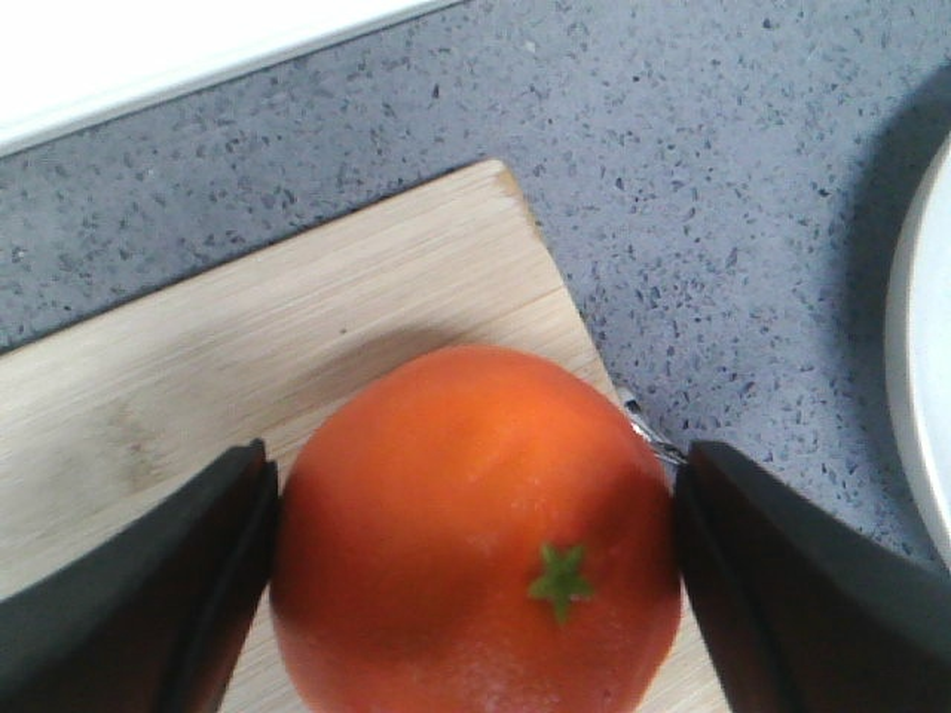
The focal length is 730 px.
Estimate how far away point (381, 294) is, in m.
0.159
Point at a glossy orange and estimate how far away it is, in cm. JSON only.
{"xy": [477, 563], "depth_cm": 9.6}
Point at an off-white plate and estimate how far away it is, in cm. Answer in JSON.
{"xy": [919, 288], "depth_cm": 18.9}
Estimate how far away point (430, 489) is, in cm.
10.1
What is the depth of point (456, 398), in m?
0.111
